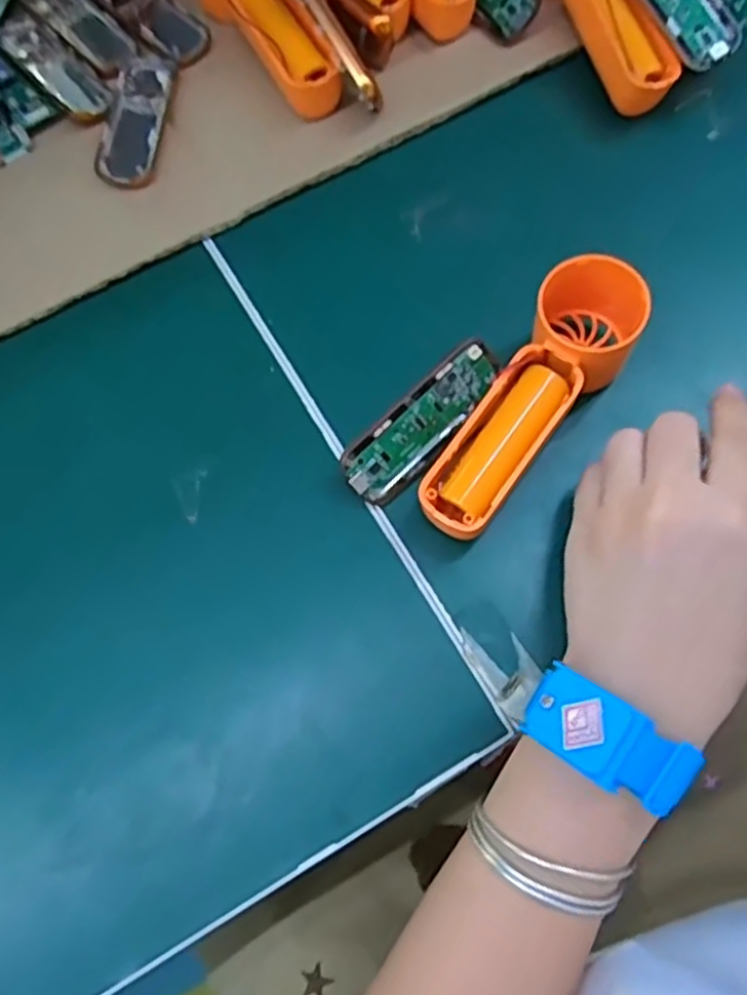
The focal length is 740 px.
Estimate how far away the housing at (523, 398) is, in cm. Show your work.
Edge pixels: (622, 259), (452, 537)
Actual size ≈ 13.6 cm
Apparent size = sqrt((622 - 452)^2 + (537 - 259)^2) = 326 px
Depth = focal length * actual size / apparent size = 740 * 13.6 / 326 = 30.9 cm
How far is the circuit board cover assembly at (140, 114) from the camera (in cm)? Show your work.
Edge pixels: (154, 55), (119, 187)
Actual size ≈ 7.1 cm
Apparent size = sqrt((154 - 119)^2 + (187 - 55)^2) = 137 px
Depth = focal length * actual size / apparent size = 740 * 7.1 / 137 = 38.4 cm
